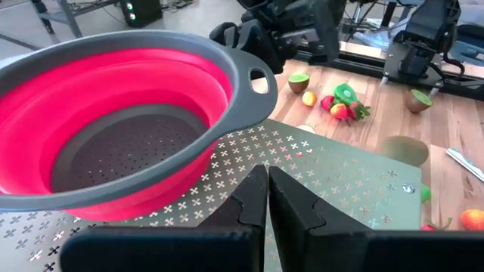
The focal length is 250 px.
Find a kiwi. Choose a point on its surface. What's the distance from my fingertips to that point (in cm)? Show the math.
Where the fingertips would meet: pixel (266, 180), depth: about 11.0 cm
Kiwi: pixel (299, 78), depth: about 55.3 cm
Ahead = object depth - fingertip depth = 55.3 - 11.0 = 44.3 cm
Right of the fingertips: about 11.7 cm
Down from the fingertips: about -15.2 cm
Straight-line distance = sqrt(ahead^2 + right^2 + down^2) = sqrt(44.3^2 + 11.7^2 + (-15.2)^2) = 48.3 cm
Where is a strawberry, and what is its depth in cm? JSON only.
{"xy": [327, 101], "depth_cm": 50.8}
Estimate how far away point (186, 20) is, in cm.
346.6
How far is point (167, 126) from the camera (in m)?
0.253
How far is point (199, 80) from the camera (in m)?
0.240
